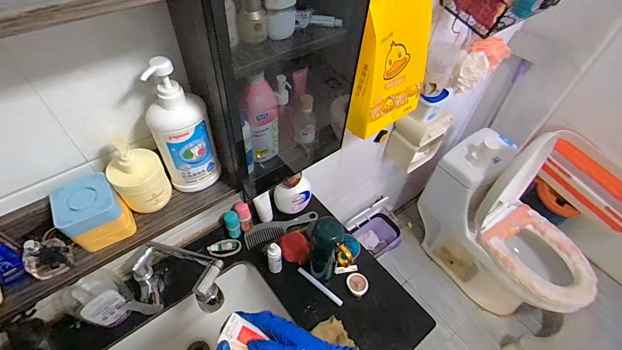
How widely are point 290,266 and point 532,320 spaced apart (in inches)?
54.52

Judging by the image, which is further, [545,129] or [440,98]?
[545,129]

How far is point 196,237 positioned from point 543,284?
1.242 metres

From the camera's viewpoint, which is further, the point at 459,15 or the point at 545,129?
the point at 545,129

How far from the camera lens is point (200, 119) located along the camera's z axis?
0.500m

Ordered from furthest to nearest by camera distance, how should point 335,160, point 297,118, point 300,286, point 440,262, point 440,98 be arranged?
point 440,262 > point 335,160 > point 440,98 > point 300,286 > point 297,118

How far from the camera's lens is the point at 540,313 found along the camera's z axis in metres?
1.512

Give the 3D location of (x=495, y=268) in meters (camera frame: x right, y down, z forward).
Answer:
(0.743, 0.377, 1.323)

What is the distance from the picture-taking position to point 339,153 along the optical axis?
1522 millimetres

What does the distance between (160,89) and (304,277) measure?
0.551 meters

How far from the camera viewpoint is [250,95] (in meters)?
0.539

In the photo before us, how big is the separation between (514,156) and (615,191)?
636 millimetres

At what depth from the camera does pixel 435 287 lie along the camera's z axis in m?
1.645

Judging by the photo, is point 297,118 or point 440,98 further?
point 440,98

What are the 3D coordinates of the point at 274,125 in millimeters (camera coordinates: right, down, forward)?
(-68, -92, 605)

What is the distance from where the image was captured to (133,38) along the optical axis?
1.637 ft

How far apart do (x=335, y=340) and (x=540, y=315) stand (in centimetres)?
132.4

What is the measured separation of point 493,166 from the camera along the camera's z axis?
51.58 inches

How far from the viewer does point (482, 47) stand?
40.75 inches

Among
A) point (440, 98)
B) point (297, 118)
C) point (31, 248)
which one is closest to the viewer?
point (31, 248)

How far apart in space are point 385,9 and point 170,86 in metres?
0.481

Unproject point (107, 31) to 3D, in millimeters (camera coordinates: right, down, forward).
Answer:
(-301, -212, 485)

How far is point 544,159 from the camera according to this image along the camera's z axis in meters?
1.430
